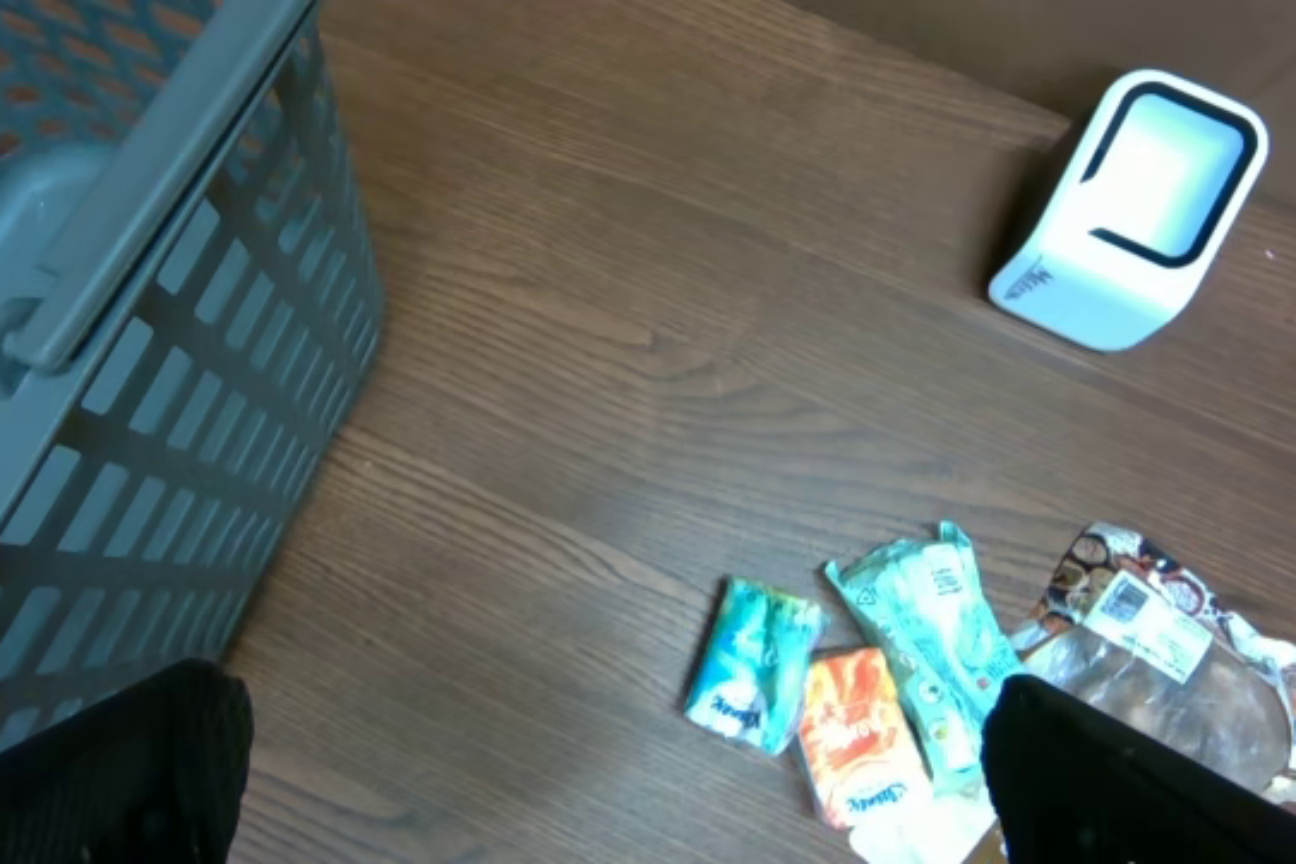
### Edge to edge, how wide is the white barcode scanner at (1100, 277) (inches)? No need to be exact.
Around 3 inches

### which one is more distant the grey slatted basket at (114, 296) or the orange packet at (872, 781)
The orange packet

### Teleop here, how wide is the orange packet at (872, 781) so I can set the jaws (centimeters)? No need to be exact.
Around 5 centimeters

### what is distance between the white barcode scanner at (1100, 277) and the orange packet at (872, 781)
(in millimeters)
Around 287 millimeters

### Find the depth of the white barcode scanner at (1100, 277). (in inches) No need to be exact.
Around 16 inches

